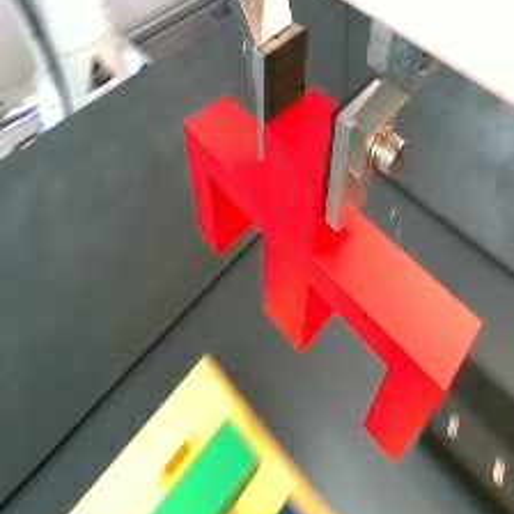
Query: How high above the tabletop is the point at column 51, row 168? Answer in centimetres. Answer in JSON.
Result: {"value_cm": 14.4}
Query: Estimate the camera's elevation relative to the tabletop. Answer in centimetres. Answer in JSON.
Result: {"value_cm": 39.4}
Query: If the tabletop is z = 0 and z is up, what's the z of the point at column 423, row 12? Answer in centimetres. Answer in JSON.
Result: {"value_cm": 36.0}
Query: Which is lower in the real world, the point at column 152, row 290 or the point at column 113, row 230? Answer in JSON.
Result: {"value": "point at column 152, row 290"}
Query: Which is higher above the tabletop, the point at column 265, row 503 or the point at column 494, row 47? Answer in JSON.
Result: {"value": "point at column 494, row 47"}
